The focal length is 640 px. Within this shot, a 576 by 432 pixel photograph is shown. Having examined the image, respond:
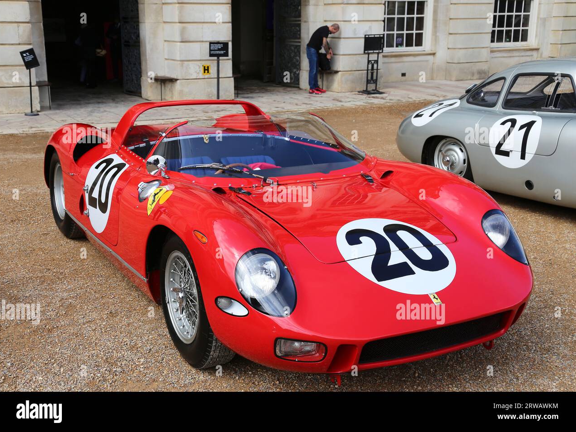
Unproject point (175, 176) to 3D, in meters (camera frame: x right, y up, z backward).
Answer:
(-0.68, 0.24, -3.91)

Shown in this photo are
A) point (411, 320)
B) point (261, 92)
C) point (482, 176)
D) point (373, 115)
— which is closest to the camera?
point (411, 320)

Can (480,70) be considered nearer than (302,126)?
No

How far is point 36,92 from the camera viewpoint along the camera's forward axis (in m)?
12.5

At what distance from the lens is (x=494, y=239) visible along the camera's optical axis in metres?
3.53

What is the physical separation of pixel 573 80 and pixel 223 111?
3342mm

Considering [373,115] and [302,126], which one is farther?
[373,115]

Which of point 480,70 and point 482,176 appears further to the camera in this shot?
point 480,70

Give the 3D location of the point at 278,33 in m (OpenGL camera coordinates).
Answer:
(-0.25, 4.88, -17.19)

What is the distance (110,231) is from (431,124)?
4.12 m

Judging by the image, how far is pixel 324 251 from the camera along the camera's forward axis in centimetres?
318

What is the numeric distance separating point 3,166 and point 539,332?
702cm

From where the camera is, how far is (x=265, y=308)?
2861 mm

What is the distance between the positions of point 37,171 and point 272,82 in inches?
419

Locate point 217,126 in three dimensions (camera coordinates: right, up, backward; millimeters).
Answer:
(-475, 608, -4359)

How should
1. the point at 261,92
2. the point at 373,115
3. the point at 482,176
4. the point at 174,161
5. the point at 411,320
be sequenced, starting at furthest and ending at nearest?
1. the point at 261,92
2. the point at 373,115
3. the point at 482,176
4. the point at 174,161
5. the point at 411,320

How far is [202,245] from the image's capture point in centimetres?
311

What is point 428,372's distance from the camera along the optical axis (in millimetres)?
3389

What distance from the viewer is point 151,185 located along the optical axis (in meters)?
3.82

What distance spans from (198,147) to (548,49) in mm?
19093

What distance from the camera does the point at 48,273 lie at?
474 cm

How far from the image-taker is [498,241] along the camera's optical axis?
3.52m

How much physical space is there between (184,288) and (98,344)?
2.34 feet
